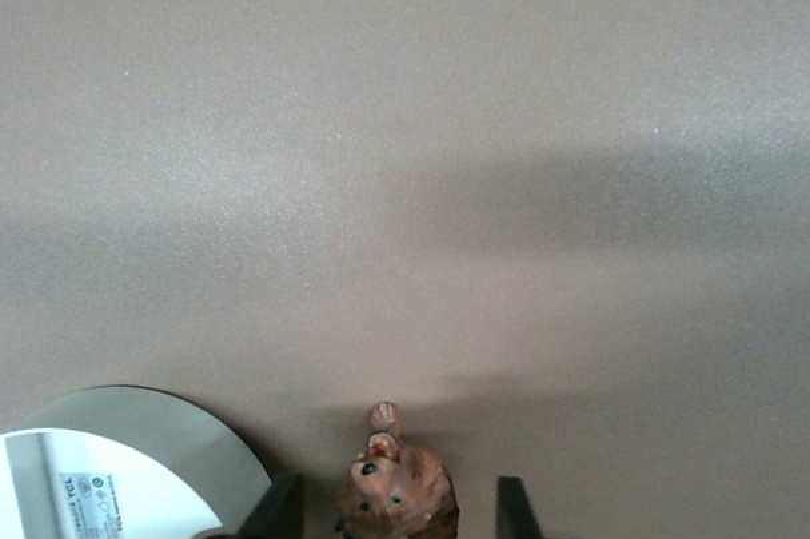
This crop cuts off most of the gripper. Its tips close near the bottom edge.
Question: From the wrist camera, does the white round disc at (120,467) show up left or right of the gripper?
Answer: Left

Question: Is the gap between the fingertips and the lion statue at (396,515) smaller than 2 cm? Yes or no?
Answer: No

